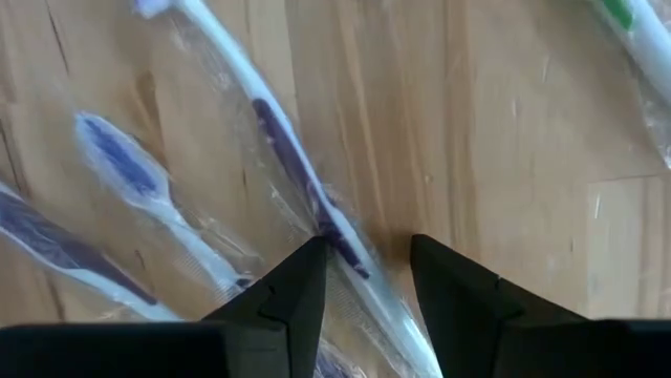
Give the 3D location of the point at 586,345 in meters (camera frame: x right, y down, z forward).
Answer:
(0.030, 0.019, 0.041)

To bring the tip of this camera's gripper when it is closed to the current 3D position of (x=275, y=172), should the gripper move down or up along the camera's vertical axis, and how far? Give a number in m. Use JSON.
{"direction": "up", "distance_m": 0.023}

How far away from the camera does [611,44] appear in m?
0.10

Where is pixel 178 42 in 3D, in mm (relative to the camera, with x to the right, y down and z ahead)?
(-49, -44, 101)

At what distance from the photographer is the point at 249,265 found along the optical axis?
11.0cm

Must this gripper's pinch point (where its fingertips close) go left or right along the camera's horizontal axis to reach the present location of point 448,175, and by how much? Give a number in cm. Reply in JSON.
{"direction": "right", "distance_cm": 2.2}

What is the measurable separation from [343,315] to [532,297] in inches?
2.47

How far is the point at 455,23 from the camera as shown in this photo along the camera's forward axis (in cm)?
9.9

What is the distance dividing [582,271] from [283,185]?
0.10 m

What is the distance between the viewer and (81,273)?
0.11m

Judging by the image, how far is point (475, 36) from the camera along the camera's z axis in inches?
3.92

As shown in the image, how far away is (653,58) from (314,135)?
0.10 m

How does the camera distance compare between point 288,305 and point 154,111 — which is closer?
point 288,305

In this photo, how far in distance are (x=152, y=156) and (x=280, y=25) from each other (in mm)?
56

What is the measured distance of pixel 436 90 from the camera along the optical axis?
0.335ft

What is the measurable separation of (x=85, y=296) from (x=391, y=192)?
108mm

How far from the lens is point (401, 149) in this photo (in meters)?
0.10

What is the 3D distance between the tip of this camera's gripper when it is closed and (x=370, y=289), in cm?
1.4

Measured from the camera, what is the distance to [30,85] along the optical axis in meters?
0.10

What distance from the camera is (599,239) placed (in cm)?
10.7

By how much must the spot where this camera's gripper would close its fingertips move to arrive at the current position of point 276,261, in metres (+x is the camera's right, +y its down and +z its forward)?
(-0.032, 0.005, 0.001)

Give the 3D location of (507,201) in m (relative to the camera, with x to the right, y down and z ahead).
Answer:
(0.052, 0.004, 0.106)

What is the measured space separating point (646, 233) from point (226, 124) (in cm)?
13.6

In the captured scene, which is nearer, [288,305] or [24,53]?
[288,305]

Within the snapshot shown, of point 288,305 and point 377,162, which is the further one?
point 377,162
